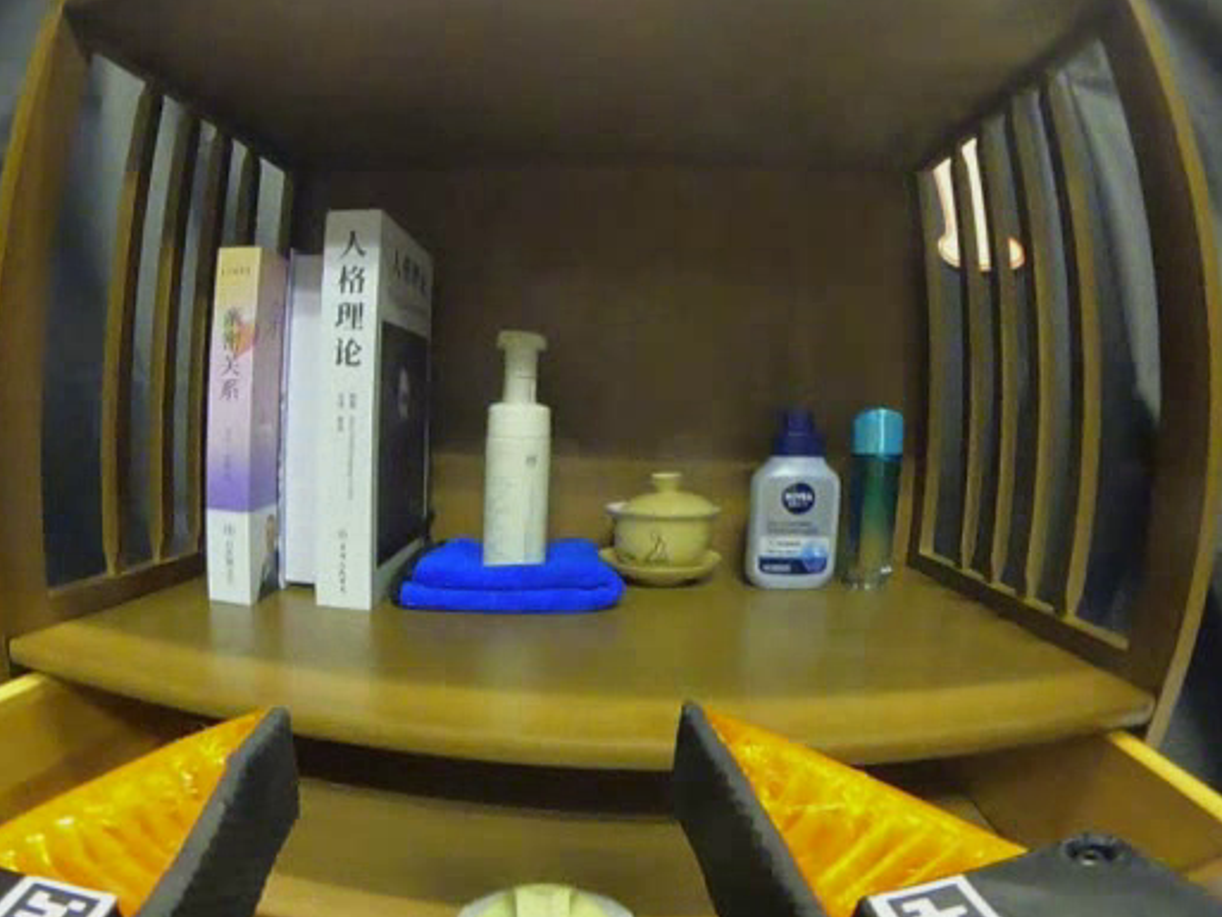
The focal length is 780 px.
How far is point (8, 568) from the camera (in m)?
0.316
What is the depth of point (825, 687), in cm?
31.4
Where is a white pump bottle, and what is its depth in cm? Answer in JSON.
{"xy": [520, 420], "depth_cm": 51.2}
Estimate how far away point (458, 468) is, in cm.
61.4
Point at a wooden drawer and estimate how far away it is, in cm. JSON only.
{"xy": [382, 889], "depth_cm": 27.6}
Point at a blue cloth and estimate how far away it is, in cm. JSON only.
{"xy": [456, 587], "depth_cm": 44.9}
